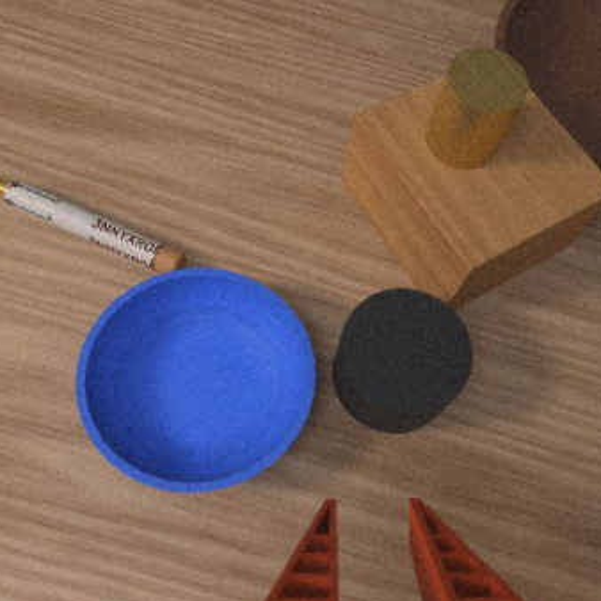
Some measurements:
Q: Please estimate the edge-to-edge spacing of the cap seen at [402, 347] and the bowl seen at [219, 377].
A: around 0.8 centimetres
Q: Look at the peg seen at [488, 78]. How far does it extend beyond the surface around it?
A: around 3.1 centimetres
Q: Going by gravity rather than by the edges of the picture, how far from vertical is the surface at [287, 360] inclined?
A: around 39°
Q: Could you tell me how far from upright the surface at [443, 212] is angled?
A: around 89°
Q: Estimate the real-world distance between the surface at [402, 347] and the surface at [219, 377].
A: around 6.7 centimetres
